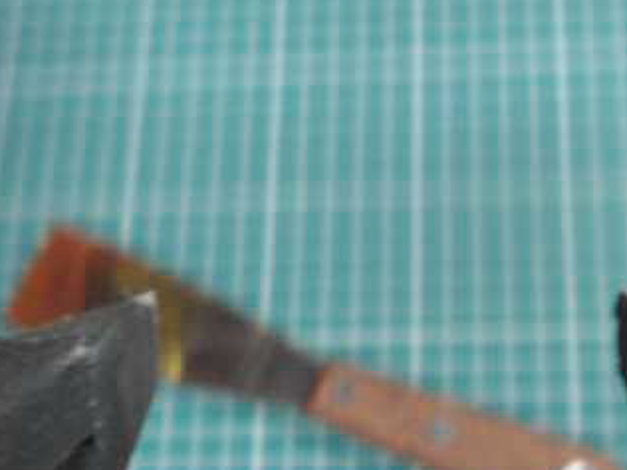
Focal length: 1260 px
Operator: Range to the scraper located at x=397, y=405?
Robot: 39.4 cm.
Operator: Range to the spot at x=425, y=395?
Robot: 39.4 cm.
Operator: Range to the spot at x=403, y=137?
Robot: 44.5 cm.
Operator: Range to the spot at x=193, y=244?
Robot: 44.2 cm.
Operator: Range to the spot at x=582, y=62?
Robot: 44.5 cm.
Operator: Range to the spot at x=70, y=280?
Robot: 43.9 cm.
